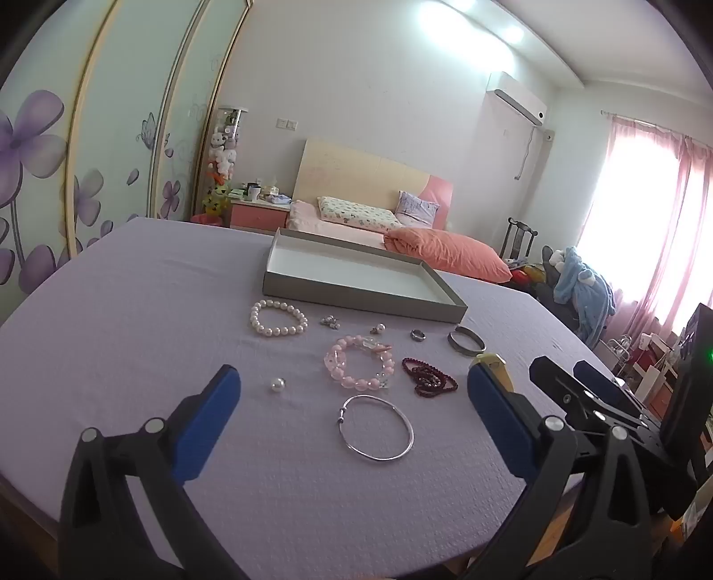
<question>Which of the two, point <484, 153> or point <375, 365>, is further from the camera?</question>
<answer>point <484, 153></answer>
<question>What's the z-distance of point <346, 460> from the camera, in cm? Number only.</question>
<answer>18.4</answer>
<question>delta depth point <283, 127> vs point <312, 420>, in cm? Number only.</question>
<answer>171.5</answer>
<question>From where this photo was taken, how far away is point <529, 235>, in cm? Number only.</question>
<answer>253.5</answer>
